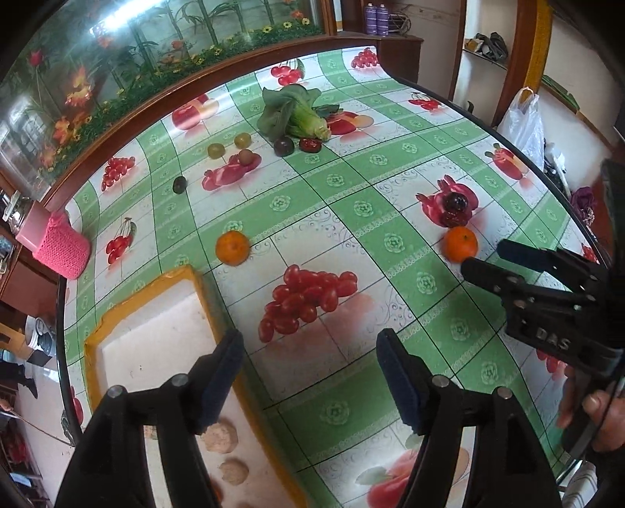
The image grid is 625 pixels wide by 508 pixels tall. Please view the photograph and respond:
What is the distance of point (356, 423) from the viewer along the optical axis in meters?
0.153

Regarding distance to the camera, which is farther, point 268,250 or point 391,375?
point 268,250

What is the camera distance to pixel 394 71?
100.3 centimetres

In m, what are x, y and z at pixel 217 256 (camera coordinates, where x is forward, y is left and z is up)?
(0.213, 0.085, 0.011)

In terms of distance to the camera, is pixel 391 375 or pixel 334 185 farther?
pixel 334 185

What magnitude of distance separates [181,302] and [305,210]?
6.20 inches

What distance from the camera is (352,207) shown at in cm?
24.0

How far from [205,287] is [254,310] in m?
0.047

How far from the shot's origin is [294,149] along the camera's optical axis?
11.72 inches

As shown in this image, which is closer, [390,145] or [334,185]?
[334,185]

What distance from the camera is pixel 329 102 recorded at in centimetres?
35.6

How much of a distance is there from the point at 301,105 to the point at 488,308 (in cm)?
32.9

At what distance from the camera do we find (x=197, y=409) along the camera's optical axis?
6.7 centimetres

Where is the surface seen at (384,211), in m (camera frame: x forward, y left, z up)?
(0.234, -0.078, 0.059)

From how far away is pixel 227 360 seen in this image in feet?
0.313

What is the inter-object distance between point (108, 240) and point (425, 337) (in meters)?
0.436

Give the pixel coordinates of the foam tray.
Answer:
(98, 344)

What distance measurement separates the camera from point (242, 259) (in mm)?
218
